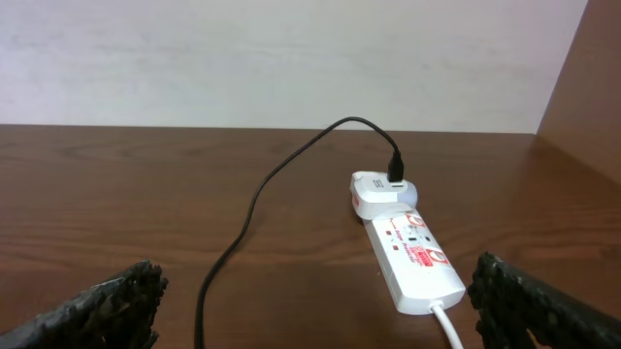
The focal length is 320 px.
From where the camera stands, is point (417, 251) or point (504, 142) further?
point (504, 142)

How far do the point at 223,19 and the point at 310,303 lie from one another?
0.46 metres

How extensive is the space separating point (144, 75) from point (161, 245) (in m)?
0.35

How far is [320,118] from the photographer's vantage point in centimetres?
61.5

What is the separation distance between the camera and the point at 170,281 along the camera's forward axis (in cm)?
29.3

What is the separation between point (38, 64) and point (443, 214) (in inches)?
26.43

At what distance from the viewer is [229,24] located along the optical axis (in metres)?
0.52

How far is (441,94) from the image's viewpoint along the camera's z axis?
61.4 centimetres

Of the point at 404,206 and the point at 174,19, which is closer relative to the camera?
the point at 404,206

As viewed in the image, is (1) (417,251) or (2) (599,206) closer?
(1) (417,251)

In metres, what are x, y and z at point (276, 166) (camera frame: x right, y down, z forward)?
(-0.049, -0.010, 0.489)

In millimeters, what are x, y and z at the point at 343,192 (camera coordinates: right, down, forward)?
(49, 27, 435)

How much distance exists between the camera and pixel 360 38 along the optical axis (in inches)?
21.55

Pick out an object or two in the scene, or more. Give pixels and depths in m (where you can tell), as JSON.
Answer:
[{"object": "cable", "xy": [251, 209]}, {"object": "socket", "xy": [412, 254], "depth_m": 0.302}]

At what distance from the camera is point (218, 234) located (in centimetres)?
35.1

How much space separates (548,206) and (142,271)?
1.696 ft

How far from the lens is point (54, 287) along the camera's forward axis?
28.1 centimetres

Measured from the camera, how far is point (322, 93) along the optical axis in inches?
23.27
